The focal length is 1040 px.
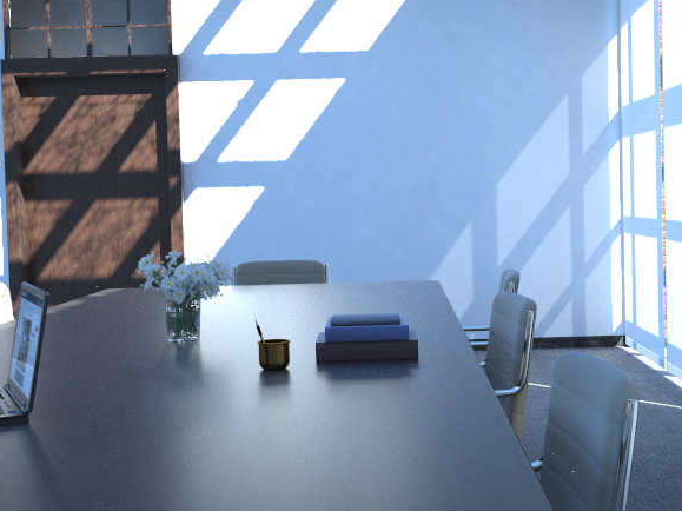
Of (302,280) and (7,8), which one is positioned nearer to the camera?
(302,280)

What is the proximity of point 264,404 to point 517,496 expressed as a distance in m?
0.92

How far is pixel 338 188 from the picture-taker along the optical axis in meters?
8.43

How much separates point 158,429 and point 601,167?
21.9 ft

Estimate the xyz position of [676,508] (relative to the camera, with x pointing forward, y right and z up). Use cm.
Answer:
(413, 135, -101)

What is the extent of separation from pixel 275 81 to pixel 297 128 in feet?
1.37

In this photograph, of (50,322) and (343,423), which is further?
(50,322)

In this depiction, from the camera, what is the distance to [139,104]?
8.53m

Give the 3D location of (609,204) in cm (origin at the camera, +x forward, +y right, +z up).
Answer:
(832, 217, 41)

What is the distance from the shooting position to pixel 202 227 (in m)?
8.51

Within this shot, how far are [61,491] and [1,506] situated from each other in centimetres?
10

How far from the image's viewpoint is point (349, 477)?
1776 mm

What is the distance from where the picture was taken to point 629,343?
321 inches

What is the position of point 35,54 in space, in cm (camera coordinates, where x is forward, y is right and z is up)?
(845, -242, 160)

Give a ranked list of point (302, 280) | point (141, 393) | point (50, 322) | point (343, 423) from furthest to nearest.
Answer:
point (302, 280), point (50, 322), point (141, 393), point (343, 423)

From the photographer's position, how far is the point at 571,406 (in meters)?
2.25

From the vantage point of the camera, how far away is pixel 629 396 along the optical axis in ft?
6.32

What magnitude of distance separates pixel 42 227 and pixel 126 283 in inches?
31.8

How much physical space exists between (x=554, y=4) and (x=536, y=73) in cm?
57

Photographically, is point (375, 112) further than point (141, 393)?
Yes

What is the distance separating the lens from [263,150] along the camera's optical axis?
8443 mm

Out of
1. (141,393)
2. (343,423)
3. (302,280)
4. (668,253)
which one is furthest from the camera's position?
(668,253)

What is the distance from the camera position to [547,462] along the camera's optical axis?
7.77 ft
